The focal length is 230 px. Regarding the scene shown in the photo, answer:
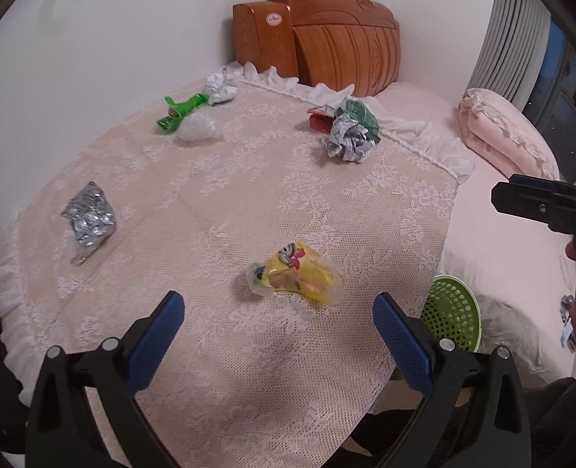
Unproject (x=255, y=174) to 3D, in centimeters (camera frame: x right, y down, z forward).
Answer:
(-3.8, -7.1, 27.3)

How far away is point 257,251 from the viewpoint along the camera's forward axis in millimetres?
217

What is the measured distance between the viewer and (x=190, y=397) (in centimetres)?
14.2

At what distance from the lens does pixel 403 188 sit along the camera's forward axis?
269 mm

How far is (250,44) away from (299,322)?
580 millimetres

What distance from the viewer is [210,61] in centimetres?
44.4

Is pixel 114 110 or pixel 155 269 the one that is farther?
pixel 114 110

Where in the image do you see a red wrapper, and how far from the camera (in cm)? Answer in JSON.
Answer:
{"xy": [318, 118], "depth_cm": 31.5}

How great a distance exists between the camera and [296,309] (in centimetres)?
18.9

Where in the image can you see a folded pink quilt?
(502, 137)

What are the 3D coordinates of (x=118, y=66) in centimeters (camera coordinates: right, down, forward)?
(-32.8, -33.1, 27.5)

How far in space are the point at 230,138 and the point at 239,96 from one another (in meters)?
0.152

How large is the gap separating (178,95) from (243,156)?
0.951 feet

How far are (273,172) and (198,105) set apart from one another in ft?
0.668

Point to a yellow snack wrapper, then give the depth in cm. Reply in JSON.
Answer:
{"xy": [297, 273], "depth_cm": 17.5}

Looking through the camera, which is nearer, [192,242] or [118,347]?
[118,347]

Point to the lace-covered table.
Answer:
(244, 365)

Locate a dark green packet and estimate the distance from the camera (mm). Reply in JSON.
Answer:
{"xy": [362, 114], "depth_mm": 303}

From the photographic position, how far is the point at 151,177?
269 mm

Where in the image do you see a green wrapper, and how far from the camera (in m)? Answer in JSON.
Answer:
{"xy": [179, 111], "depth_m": 0.296}

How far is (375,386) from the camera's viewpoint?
15.2 cm

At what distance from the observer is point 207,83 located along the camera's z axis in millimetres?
364

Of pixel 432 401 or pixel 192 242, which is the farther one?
pixel 192 242
